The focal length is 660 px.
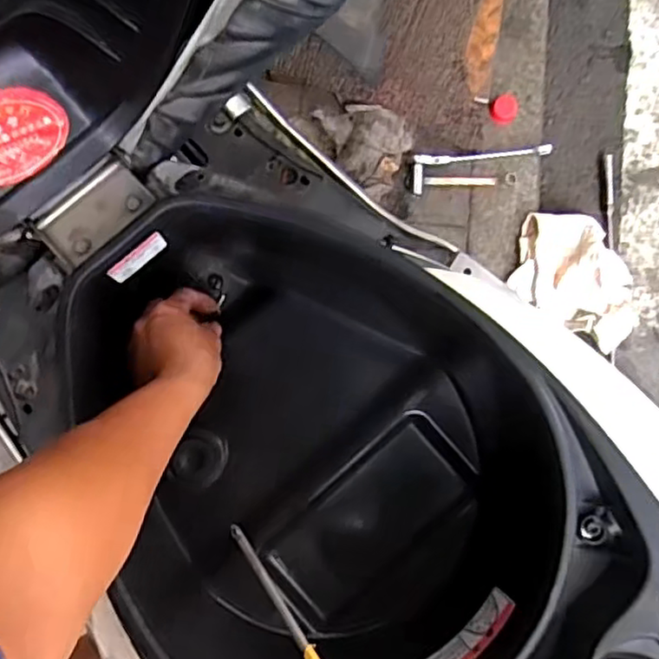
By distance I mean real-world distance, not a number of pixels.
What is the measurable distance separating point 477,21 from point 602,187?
0.363m

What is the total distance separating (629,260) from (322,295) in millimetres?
754

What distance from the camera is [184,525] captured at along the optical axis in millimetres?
570

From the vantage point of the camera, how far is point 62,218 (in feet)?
1.623

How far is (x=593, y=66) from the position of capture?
1174 millimetres

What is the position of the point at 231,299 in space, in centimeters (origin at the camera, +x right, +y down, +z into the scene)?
(-9.7, -3.0, 65.6)

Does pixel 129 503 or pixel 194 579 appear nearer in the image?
pixel 129 503

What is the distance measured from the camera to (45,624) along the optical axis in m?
0.269

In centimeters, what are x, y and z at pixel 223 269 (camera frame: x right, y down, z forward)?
(-10.5, -5.9, 65.5)

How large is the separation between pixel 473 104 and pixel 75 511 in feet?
3.173

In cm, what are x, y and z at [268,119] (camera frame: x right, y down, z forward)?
(-7.4, -25.4, 80.4)

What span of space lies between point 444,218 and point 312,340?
55.7 cm

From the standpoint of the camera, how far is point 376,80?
1056mm

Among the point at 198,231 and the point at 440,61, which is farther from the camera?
the point at 440,61

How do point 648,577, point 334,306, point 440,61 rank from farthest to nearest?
point 440,61 → point 334,306 → point 648,577

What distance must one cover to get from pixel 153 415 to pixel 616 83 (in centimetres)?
108.8

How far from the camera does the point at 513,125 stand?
1.118m

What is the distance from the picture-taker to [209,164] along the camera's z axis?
0.796 metres

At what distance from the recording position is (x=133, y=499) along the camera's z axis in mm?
359

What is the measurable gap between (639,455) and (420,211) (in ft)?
2.245

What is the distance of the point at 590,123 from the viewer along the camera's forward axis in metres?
1.173

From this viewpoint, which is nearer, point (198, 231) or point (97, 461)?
point (97, 461)

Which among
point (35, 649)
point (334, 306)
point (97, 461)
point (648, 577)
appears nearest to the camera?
point (35, 649)
